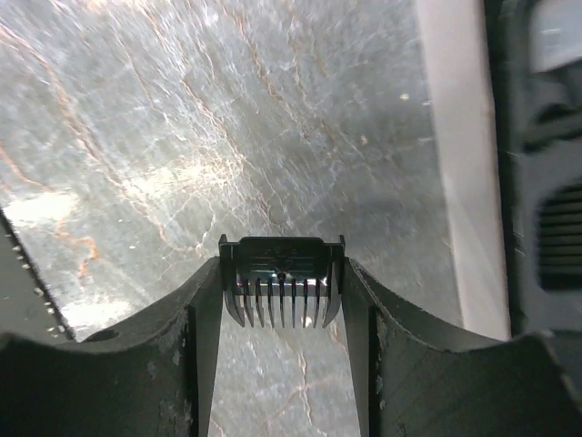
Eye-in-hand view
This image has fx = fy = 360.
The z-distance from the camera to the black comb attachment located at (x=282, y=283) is 13.9cm.
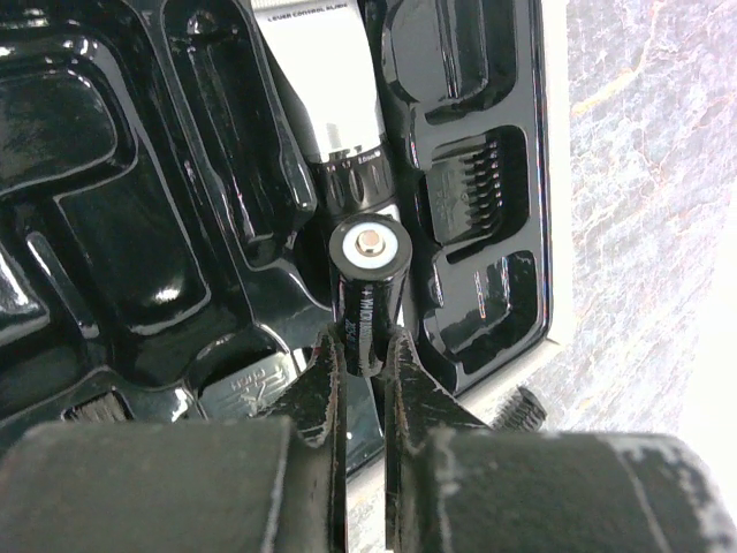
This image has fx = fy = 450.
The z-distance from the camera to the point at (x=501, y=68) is 18.8cm.
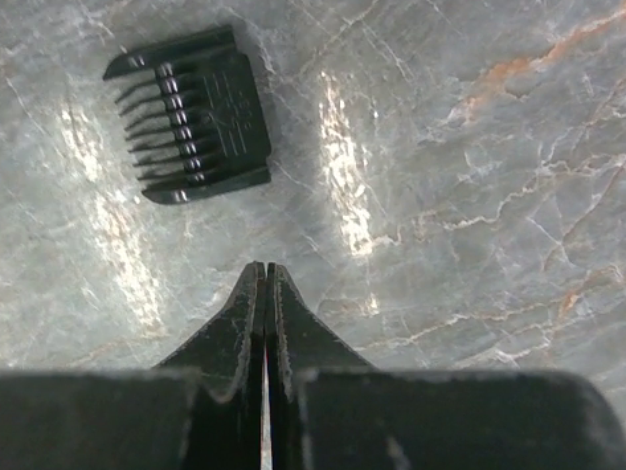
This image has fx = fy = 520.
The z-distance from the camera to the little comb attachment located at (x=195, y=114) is 15.0cm.
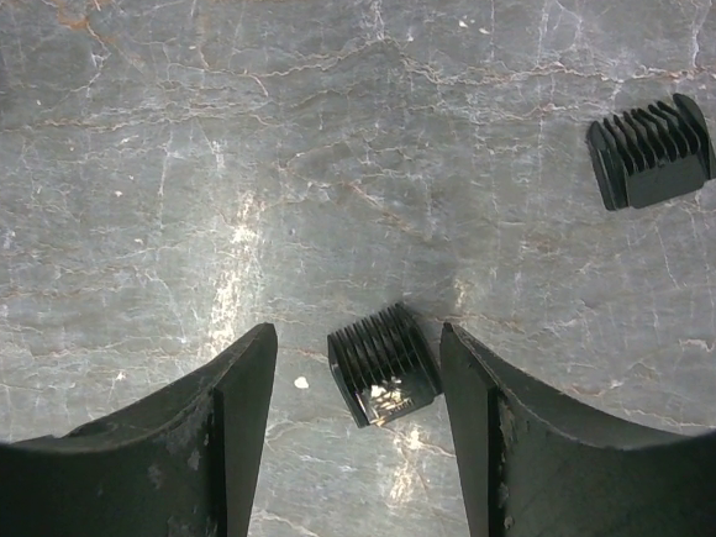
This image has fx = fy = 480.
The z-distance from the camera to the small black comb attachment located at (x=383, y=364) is 23.5cm.
